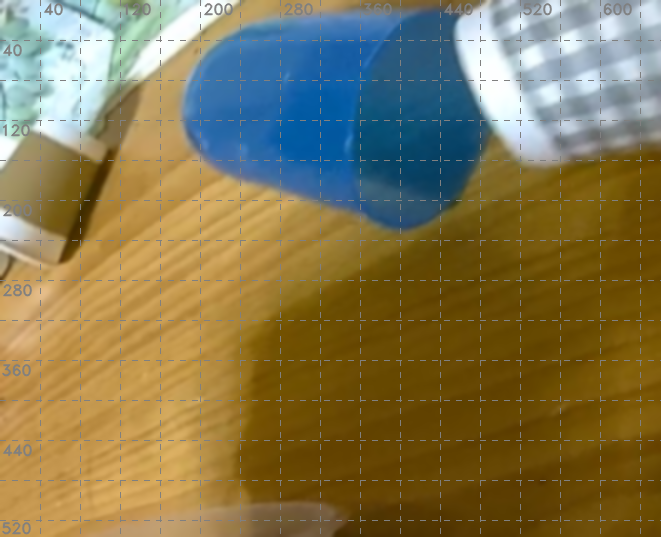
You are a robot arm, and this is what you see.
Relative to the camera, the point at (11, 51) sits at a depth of 40.8 centimetres.
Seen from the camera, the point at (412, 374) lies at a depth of 18.4 centimetres.
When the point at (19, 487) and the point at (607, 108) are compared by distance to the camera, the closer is the point at (607, 108).
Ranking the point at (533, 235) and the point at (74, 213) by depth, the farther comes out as the point at (74, 213).
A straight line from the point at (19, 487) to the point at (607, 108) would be 38.5 centimetres long.
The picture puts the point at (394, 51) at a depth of 15.2 centimetres.
